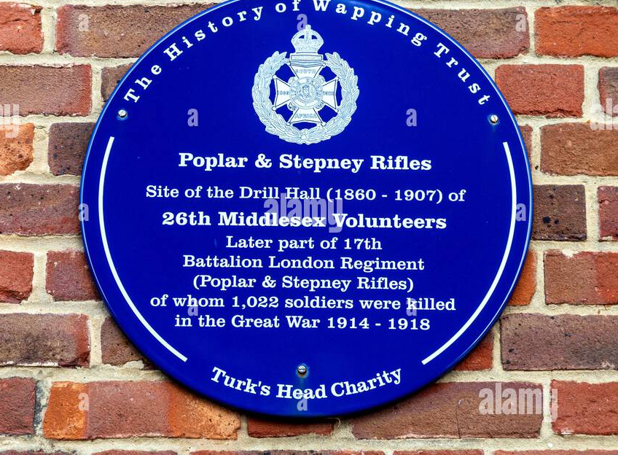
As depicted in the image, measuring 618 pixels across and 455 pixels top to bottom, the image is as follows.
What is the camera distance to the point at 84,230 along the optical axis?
1.53 meters

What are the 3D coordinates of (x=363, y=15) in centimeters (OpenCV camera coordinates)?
(9, -35, 161)

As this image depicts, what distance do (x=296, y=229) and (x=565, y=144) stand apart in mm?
463

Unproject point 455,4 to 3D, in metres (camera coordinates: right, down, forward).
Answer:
(0.24, -0.37, 1.64)

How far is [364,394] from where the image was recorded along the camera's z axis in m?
1.50

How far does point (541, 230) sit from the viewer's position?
1577mm

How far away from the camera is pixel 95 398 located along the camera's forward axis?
151 centimetres

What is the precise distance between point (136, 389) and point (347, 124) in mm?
534

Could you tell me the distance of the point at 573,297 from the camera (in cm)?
156

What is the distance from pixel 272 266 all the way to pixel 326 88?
1.00ft

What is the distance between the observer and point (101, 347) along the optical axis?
1.53m

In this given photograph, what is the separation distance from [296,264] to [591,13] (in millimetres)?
650

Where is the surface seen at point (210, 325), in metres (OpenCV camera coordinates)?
(-0.15, 0.15, 1.51)

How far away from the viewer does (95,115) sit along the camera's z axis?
1.60 m

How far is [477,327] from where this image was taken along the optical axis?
4.97ft

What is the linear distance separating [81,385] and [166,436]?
155 mm

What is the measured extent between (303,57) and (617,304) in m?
0.64

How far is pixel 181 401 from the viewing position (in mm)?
1514
